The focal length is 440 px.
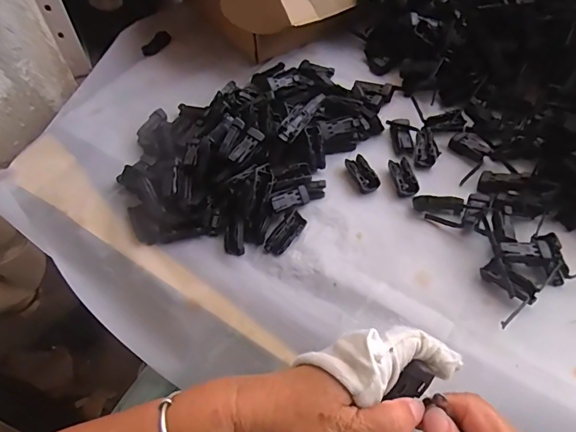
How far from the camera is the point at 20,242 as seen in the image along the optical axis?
0.622 meters

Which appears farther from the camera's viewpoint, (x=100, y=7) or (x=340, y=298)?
(x=100, y=7)

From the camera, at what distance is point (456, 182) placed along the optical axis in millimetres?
469

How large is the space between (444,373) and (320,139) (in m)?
0.275

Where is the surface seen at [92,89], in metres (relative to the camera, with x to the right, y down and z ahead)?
(-0.255, -0.164, 0.587)

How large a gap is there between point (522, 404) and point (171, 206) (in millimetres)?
350

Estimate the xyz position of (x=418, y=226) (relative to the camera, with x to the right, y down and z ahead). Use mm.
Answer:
(130, 11, 444)

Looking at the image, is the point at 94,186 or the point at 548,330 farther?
the point at 94,186

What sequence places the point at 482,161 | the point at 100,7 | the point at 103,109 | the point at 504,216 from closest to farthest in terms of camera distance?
the point at 504,216, the point at 482,161, the point at 103,109, the point at 100,7

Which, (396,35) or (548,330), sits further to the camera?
(396,35)

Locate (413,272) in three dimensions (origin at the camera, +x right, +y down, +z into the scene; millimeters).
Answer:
(116, 52, 411)

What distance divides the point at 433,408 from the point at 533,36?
445 millimetres

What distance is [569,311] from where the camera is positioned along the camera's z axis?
14.96 inches

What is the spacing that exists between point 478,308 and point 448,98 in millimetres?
274

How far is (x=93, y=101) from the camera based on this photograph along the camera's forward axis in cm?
56.9

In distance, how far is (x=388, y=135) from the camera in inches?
20.43

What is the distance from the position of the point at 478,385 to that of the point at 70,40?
65.6 cm

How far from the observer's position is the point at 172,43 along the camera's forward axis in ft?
2.113

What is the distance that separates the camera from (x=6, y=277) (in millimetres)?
637

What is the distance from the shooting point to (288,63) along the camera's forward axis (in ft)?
1.975

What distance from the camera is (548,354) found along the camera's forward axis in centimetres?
35.9

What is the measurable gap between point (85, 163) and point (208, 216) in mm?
177

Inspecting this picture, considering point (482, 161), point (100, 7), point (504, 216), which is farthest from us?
point (100, 7)
